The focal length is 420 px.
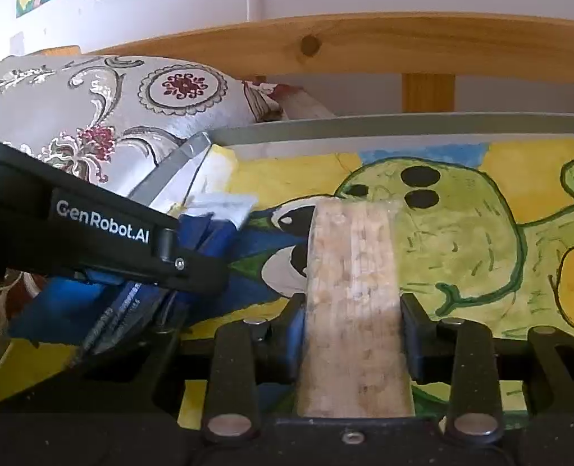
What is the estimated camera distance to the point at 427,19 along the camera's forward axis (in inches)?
11.78

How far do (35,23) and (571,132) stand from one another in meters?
0.801

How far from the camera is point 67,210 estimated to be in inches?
3.87

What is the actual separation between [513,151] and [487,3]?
0.627 ft

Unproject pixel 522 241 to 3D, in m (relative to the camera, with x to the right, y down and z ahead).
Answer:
(0.118, 0.006, 0.188)

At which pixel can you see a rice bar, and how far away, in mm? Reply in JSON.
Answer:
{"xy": [352, 265], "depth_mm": 144}

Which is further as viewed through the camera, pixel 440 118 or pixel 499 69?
pixel 499 69

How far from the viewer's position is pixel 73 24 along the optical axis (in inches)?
21.45

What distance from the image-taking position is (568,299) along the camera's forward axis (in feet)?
0.497

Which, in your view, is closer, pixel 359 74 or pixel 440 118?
pixel 440 118

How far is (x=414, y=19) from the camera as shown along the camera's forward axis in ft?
0.997

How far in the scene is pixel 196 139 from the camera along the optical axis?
30.1 cm

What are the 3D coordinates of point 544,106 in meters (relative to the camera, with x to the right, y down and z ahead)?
(0.210, -0.104, 0.288)

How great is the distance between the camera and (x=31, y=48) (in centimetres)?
61.1

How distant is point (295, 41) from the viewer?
35.4cm

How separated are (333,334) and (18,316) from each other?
148mm

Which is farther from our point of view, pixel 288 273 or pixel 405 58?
pixel 405 58

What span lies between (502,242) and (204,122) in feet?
0.749
